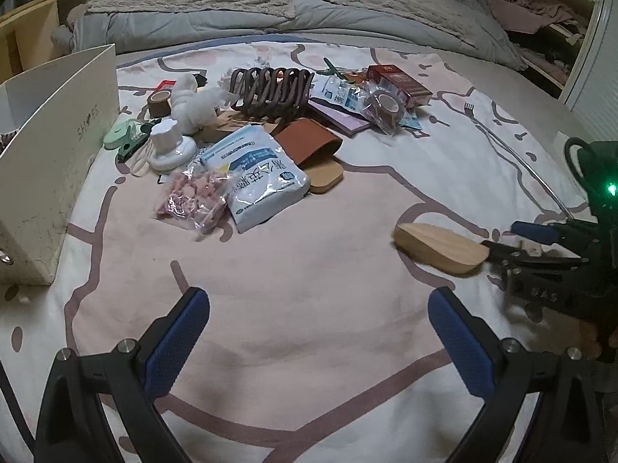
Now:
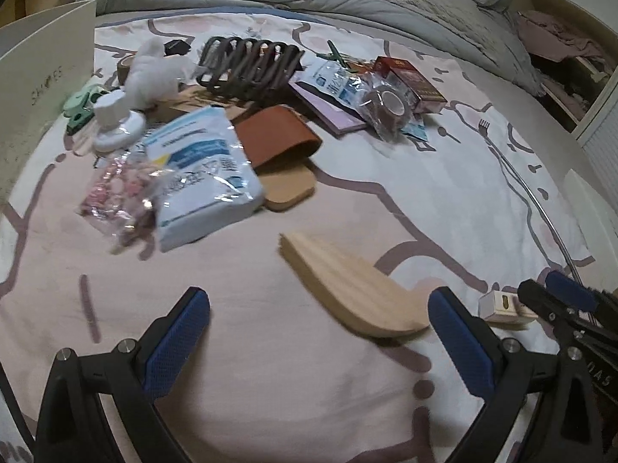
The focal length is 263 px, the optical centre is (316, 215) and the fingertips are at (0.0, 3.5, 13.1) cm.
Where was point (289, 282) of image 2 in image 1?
[341, 237]
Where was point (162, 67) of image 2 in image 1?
[203, 97]
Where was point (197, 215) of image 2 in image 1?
[262, 202]
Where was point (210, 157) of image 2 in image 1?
[263, 161]
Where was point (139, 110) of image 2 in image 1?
[187, 135]
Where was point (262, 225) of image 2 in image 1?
[312, 203]
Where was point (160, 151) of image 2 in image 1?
[220, 161]
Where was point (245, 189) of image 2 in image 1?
[295, 179]
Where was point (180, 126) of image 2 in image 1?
[231, 142]
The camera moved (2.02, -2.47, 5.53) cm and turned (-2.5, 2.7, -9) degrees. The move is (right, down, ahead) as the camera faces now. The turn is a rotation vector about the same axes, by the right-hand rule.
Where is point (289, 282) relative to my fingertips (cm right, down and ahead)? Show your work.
Same point in image 1: (341, 237)
Lens distortion: small
Without the rotation = (341, 237) rotated by (2.5, -2.7, 9) degrees = (326, 228)
Disparity in y = 228 - 282 = -54 px
Pixels from centre = 228 - 215 = 13 px
Depth = (focal length × move down - pixels from centre × move ahead) / disparity = (263 × (-2.47) - 13 × 5.53) / (-54) = (-649.61 - 71.89) / (-54) = -721.5 / (-54) = 13.4 cm
Right of the camera = (x - centre x) × depth / focal length = (289 - 316) × 13.4 / 263 = -1.4 cm
Down from the camera = (y - centre y) × depth / focal length = (282 - 215) × 13.4 / 263 = 3.4 cm
From the fingertips = (right, down, depth) - fingertips = (-1.4, 3.4, 13.4) - (0.0, 3.5, 13.1) = (-1.4, -0.1, 0.3) cm
Between the fingers? yes
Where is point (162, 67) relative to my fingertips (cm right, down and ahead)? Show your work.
Same point in image 1: (203, 97)
Lens distortion: too large to triangulate
Depth ≈ 15.2 cm
Right of the camera ≈ -11.7 cm
Down from the camera ≈ -11.3 cm
From the fingertips = (right, down, depth) - fingertips = (-11.7, -11.3, 15.2) - (0.0, 3.5, 13.1) = (-11.7, -14.8, 2.1) cm
Between the fingers? no
